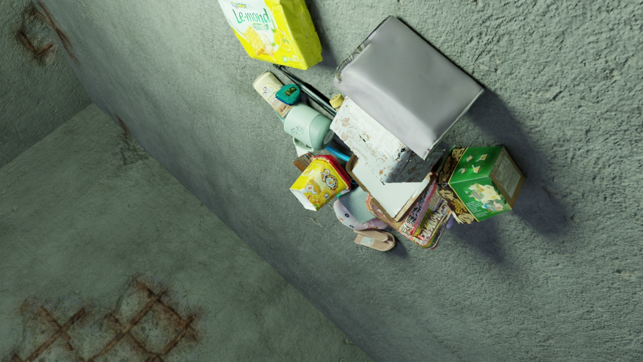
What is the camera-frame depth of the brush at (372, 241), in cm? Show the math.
Edges: (355, 237), (396, 243)
Physical size across the view ≈ 12.1 cm
Apparent size = √((396 - 355)² + (243 - 237)²) = 41 px
Focal length ≈ 460 px
Depth = focal length × physical size / apparent size = 460 × 12.1 / 41 = 135.8 cm
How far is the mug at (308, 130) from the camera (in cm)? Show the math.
Edges: (286, 115), (330, 141)
Physical size across the view ≈ 12.6 cm
Apparent size = √((330 - 286)² + (141 - 115)²) = 51 px
Depth = focal length × physical size / apparent size = 460 × 12.6 / 51 = 113.6 cm
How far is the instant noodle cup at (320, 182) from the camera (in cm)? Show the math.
Edges: (297, 199), (340, 164)
Physical size across the view ≈ 14.4 cm
Apparent size = √((340 - 297)² + (199 - 164)²) = 55 px
Depth = focal length × physical size / apparent size = 460 × 14.4 / 55 = 120.4 cm
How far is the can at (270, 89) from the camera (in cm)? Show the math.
Edges: (258, 76), (290, 110)
Physical size across the view ≈ 11.5 cm
Apparent size = √((290 - 258)² + (110 - 76)²) = 47 px
Depth = focal length × physical size / apparent size = 460 × 11.5 / 47 = 112.6 cm
